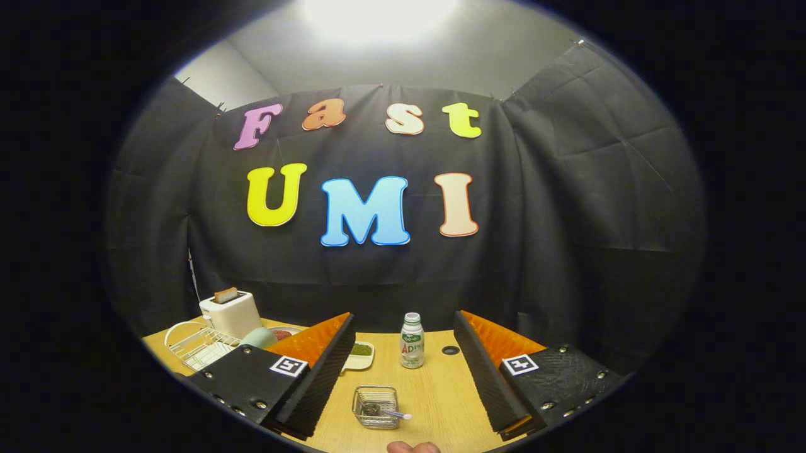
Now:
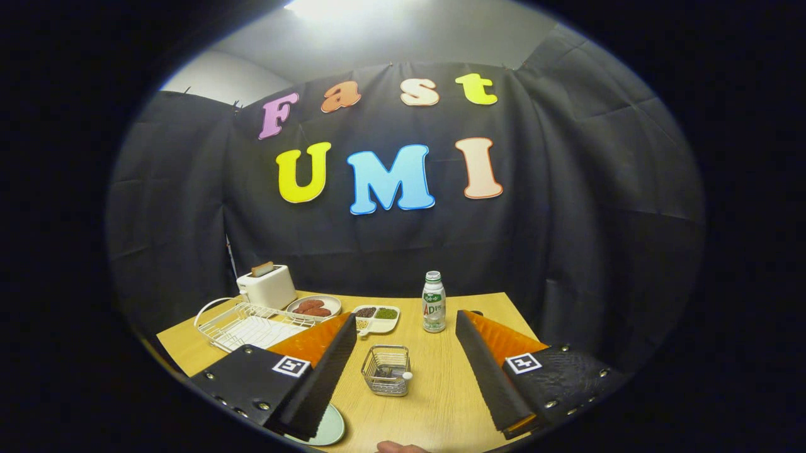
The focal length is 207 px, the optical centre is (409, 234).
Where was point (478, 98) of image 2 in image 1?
[462, 130]
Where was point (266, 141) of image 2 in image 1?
[241, 153]
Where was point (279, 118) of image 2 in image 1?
[258, 129]
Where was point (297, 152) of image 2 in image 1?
[270, 170]
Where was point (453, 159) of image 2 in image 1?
[431, 194]
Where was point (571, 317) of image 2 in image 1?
hidden
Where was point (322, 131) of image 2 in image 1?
[300, 150]
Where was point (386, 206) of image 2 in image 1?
[359, 240]
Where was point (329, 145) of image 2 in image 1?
[304, 167]
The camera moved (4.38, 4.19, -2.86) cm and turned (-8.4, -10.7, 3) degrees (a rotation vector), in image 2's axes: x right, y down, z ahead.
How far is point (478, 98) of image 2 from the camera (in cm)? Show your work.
Match in image 1: (462, 130)
Lens distortion: too large to triangulate
Depth ≈ 72.7 cm
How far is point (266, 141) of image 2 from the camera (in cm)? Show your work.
Match in image 1: (241, 153)
Lens distortion: too large to triangulate
Depth ≈ 78.2 cm
